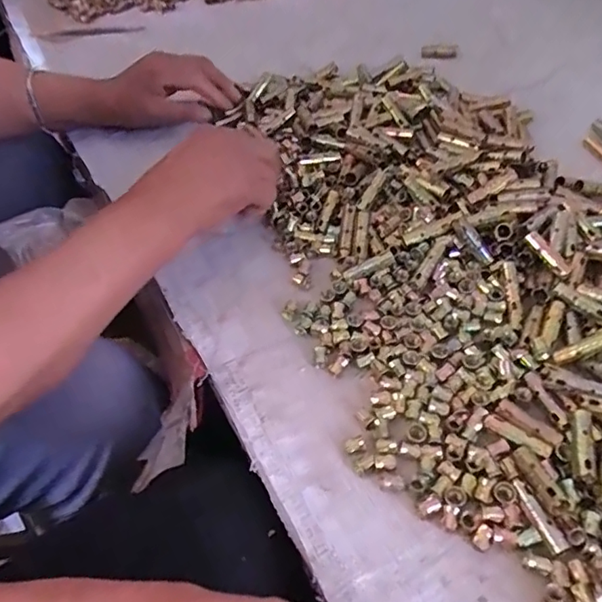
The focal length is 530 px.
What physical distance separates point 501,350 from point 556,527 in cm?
12.0

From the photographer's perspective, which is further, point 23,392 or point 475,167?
point 475,167

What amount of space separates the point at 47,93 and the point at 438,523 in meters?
0.580

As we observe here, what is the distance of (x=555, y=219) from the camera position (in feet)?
1.353

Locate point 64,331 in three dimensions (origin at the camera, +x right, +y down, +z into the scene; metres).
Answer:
(-0.149, 0.019, 0.337)

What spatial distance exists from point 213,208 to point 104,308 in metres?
0.107

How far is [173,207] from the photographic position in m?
0.394

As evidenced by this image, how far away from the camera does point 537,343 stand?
363 millimetres

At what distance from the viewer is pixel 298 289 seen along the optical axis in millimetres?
413

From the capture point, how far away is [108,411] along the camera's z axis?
15.64 inches

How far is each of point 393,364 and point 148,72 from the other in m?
0.404

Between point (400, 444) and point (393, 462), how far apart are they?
12 millimetres

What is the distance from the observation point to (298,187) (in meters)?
0.481

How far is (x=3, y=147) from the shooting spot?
0.547m

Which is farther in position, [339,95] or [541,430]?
[339,95]

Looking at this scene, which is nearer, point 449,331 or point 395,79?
point 449,331

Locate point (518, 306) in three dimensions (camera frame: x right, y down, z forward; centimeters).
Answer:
(15.9, 0.4, 38.8)

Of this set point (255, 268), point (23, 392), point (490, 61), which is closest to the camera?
point (23, 392)

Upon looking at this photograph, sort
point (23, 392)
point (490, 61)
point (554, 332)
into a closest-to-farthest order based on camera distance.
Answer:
point (23, 392)
point (554, 332)
point (490, 61)

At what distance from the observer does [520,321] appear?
381 millimetres

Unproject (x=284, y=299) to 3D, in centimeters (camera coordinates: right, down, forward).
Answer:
(-1.3, -0.1, 40.8)

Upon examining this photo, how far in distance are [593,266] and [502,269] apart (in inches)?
2.74

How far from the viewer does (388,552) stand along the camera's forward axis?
29.6 centimetres
